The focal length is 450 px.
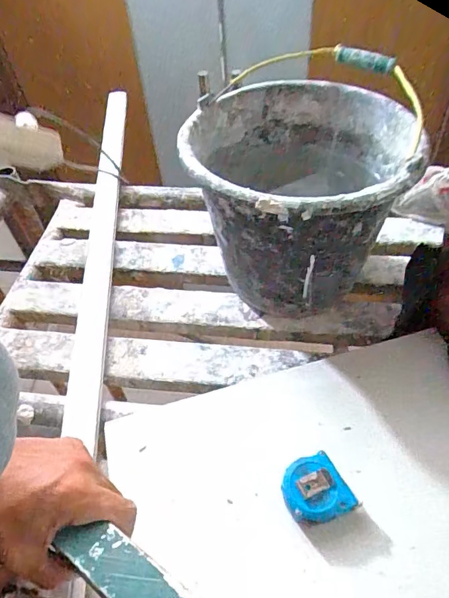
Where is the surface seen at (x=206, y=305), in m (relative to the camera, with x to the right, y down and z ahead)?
(-0.027, 0.009, 0.655)

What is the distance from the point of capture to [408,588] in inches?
15.69

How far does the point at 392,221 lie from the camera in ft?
2.402

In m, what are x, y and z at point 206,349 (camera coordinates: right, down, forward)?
(-0.024, 0.068, 0.600)

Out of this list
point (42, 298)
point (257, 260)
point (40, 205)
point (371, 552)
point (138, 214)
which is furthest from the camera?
point (40, 205)

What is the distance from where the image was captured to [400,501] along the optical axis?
1.460 feet

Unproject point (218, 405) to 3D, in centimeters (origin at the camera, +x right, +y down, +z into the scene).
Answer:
(-0.7, 12.3, 51.8)

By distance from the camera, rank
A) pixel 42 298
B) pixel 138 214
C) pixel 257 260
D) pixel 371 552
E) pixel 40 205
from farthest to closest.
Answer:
pixel 40 205, pixel 138 214, pixel 42 298, pixel 257 260, pixel 371 552

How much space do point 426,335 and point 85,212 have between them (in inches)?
23.86

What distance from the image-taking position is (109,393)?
58.1 centimetres

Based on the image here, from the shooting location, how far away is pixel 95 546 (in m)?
0.310

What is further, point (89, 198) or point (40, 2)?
point (89, 198)

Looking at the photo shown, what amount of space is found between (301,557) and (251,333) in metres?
0.289

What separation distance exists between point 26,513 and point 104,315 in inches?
14.72

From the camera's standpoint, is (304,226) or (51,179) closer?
(304,226)

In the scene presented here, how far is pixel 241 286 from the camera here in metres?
0.614

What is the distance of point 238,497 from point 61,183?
67.3cm

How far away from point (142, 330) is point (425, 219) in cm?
48.5

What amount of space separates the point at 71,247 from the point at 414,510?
2.017ft

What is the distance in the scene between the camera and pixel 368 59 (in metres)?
0.551

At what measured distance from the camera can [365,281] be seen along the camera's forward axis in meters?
0.656

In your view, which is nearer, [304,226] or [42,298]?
[304,226]

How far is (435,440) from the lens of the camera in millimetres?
476
